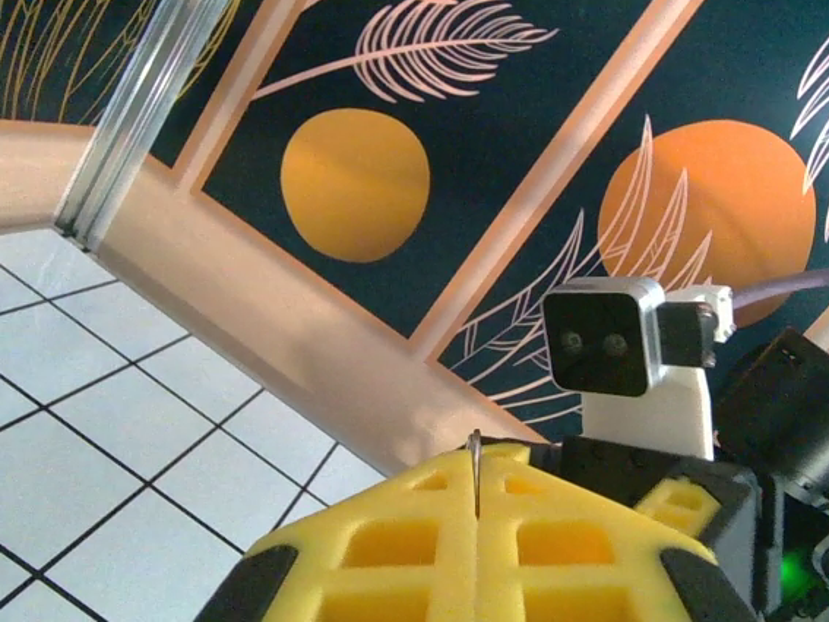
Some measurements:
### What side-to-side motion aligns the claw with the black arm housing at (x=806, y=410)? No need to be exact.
right: 14 cm

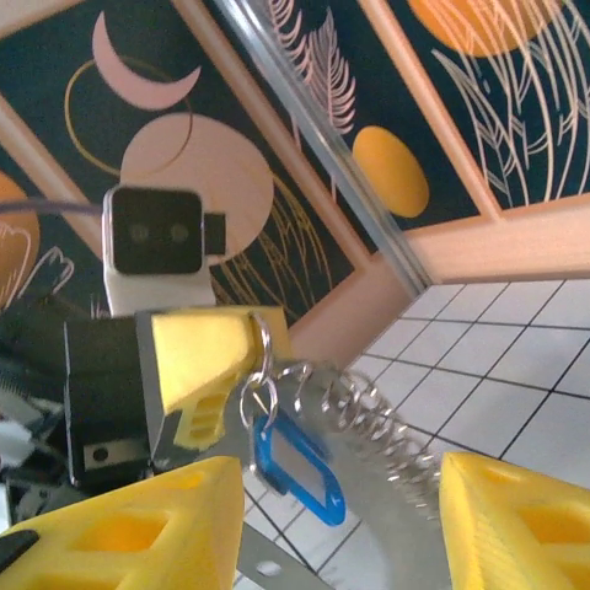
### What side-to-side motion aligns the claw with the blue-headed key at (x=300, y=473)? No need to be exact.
left: 1 cm

